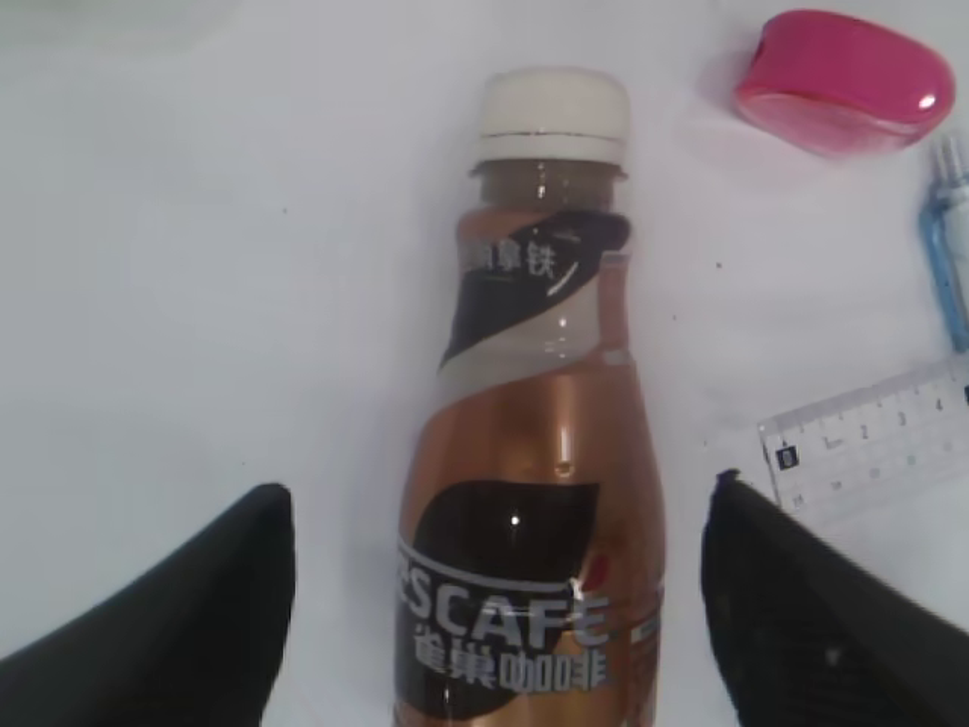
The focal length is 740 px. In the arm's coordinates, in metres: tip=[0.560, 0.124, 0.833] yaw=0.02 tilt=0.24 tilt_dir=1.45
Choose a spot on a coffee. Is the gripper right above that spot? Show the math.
Coffee: pixel (533, 455)
Spot straight below the gripper: (494, 497)
Gap right in the image: about 0.008 m
Gap up in the image: about 0.008 m
Image right, in the arm's axes = (cos(yaw), sin(yaw)) = (cos(0.02), sin(0.02)) = (1.000, 0.020)
Image up, in the arm's axes = (-sin(yaw), cos(yaw)) = (-0.020, 1.000)
Move = gap right * image right + gap up * image up = 0.008 * (1.000, 0.020) + 0.008 * (-0.020, 1.000) = (0.008, 0.008) m
Goal = tip + move = (0.560, 0.124) + (0.008, 0.008) = (0.568, 0.132) m
Distance to move = sqrt(0.008^2 + 0.008^2) = 0.011 m
Lined up (within 0.02 m)? 0.011 < 0.02, so yes
